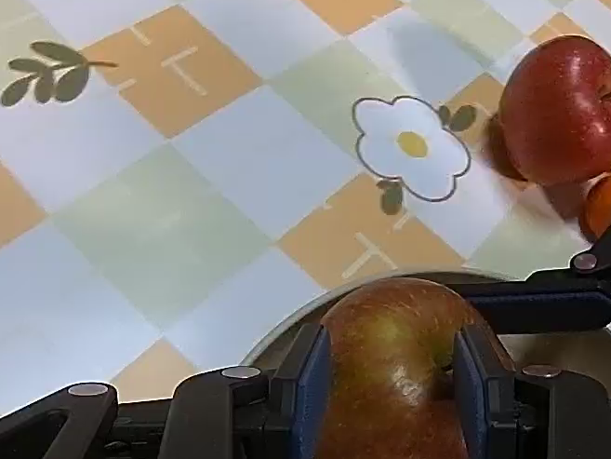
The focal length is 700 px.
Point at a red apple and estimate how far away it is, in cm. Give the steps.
Location: (564, 105)
Edges: (547, 42), (579, 181)
Apparent size = √((579 − 547)² + (181 − 42)²) = 143 px
Physical size ≈ 6.1 cm
Depth = focal length × physical size / apparent size = 700 × 6.1 / 143 = 29.9 cm
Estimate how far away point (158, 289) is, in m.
0.210
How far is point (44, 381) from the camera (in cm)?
17.7
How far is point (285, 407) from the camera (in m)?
0.110
